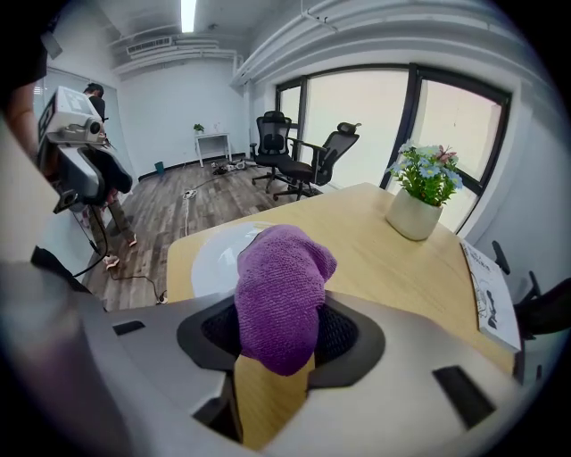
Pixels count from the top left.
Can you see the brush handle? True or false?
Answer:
false
What distance is the plate from the camera at? A rough figure will do. Spell it out. It may not be in the frame, in which case answer "skip".
Answer:
seventeen centimetres
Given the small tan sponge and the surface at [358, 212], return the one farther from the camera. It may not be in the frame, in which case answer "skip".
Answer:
skip
